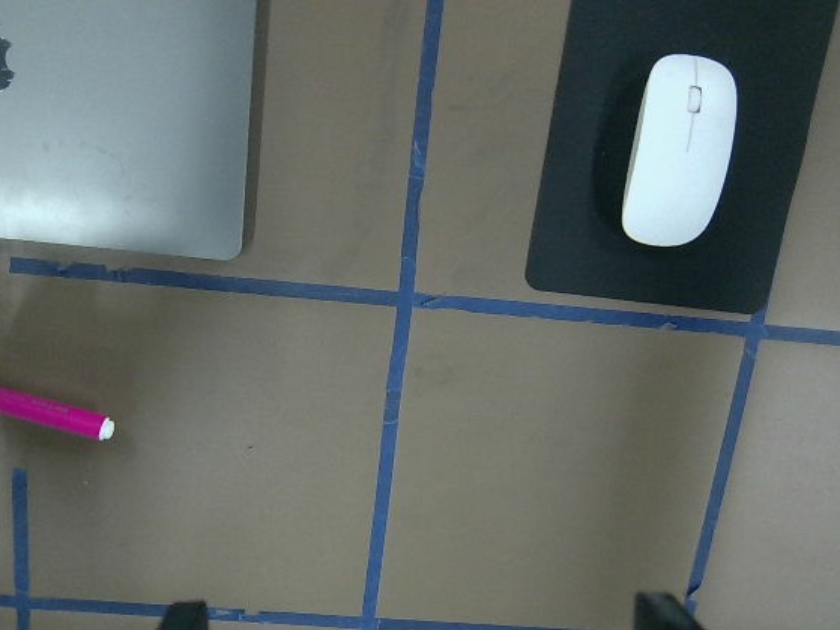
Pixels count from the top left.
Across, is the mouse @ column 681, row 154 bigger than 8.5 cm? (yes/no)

No

